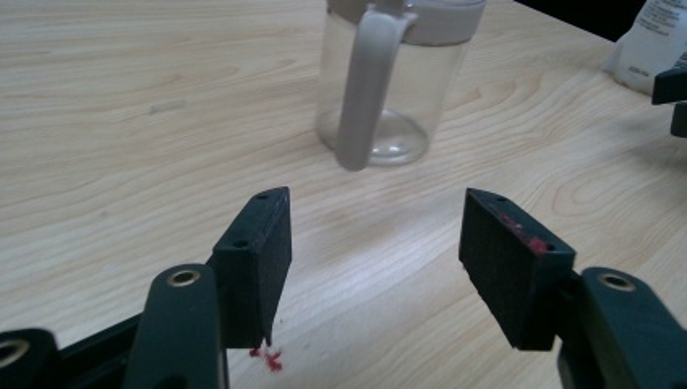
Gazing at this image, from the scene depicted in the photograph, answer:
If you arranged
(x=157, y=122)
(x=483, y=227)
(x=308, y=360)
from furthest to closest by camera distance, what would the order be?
(x=157, y=122) → (x=308, y=360) → (x=483, y=227)

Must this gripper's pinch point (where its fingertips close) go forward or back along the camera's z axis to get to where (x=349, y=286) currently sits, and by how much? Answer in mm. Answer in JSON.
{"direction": "forward", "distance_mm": 39}

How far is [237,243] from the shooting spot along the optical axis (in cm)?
7.2

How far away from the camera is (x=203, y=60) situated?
27.6 centimetres

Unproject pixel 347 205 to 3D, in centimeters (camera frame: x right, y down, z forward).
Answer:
(0.2, 0.5, 18.7)

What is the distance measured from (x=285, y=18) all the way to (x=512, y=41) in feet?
0.889

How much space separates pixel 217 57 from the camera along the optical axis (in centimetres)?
28.2

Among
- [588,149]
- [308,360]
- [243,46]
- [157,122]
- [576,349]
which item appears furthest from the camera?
[243,46]

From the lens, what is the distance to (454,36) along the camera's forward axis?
0.173m

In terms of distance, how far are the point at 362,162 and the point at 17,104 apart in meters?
0.207

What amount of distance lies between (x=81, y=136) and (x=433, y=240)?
0.655ft

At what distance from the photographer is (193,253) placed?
15.3 centimetres

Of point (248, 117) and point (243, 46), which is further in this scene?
point (243, 46)

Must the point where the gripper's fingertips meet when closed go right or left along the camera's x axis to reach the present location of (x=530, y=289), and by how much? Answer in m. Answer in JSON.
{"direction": "right", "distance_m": 0.028}

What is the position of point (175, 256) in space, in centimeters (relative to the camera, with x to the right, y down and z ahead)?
(-7.2, 2.7, 15.0)

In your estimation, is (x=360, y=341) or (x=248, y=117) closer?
(x=360, y=341)

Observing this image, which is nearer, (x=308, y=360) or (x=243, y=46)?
(x=308, y=360)

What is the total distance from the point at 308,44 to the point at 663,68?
337 millimetres

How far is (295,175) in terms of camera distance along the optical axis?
0.647ft

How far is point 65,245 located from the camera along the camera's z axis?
146mm

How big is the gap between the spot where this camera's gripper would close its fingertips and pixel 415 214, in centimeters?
8.1

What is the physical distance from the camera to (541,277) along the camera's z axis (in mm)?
69

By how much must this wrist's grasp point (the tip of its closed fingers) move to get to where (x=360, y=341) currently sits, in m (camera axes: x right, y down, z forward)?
(-0.003, 0.049, 0.023)

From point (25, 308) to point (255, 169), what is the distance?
11.1 cm

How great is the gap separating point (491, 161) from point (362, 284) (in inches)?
5.38

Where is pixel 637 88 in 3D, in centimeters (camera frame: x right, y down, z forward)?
(30.3, -11.0, 36.0)

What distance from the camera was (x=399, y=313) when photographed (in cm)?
14.7
